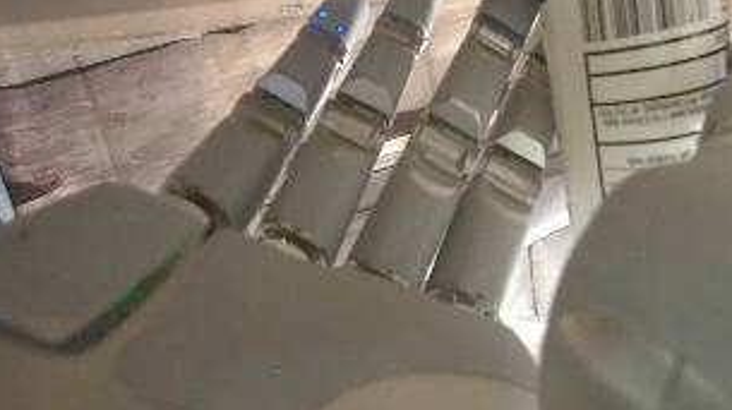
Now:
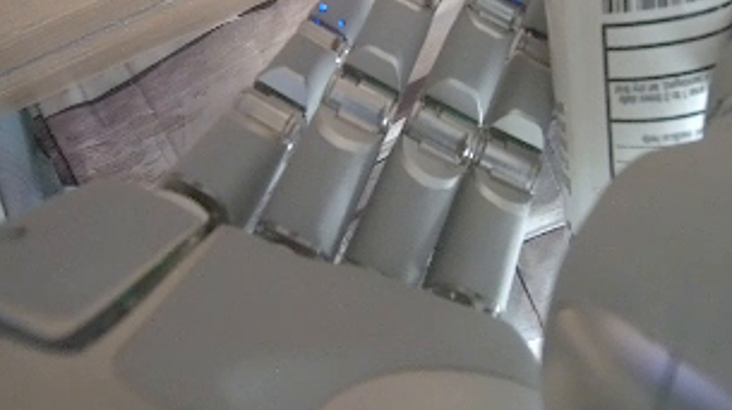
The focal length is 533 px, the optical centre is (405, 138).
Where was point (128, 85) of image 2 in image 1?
[70, 74]
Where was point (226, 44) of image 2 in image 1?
[186, 57]
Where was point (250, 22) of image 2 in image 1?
[214, 42]
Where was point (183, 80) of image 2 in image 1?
[133, 81]
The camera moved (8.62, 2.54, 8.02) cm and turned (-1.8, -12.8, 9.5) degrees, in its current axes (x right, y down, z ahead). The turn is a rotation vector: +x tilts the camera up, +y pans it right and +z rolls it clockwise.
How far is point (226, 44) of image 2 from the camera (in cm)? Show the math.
Same point in image 1: (186, 57)
Lens distortion: small
Corrected for the turn = (186, 57) rotated by (1.8, 12.8, -9.5) degrees = (304, 71)
Shift in x = 304 − 226 = 78 px
Pixels from centre = 304 − 405 = -101 px
Depth = (focal length × move right − pixels from centre × move ahead) / shift = (533 × 8.62 − (-101) × 8.02) / 78 = (4594.46 − (-810.02)) / 78 = 5404.48 / 78 = 69.3 cm
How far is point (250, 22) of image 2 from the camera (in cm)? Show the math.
Same point in image 1: (214, 42)
Lens distortion: small, but non-square pixels can throw off triangulation
Depth ≈ 68.7 cm
